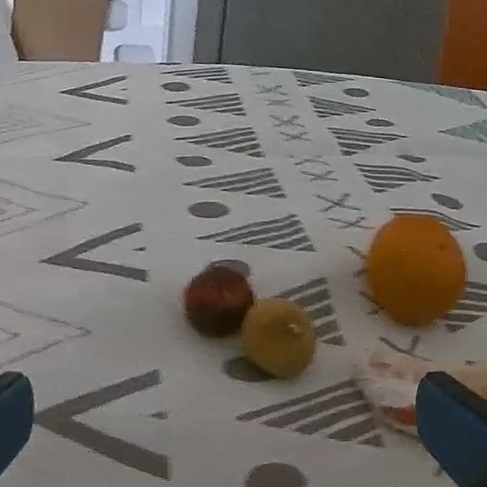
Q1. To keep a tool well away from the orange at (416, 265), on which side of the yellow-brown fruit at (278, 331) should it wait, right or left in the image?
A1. Left

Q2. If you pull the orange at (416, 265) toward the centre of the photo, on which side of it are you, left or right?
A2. Left

